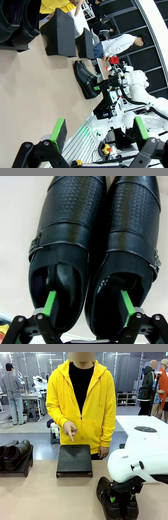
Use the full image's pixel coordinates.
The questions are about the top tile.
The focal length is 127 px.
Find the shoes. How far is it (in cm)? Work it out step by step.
Position in the image: (83, 75)
Edge pixels: (78, 60), (95, 97)
Span in the image = √((95 − 78)² + (97 − 60)²) = 41 px
Actual span ≈ 26.2 cm
Distance = focal length × actual span ÷ span in the image = 127 × 26.2 ÷ 41 = 81.2 cm
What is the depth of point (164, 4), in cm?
357.0
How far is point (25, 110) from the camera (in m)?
0.344
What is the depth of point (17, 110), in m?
0.313
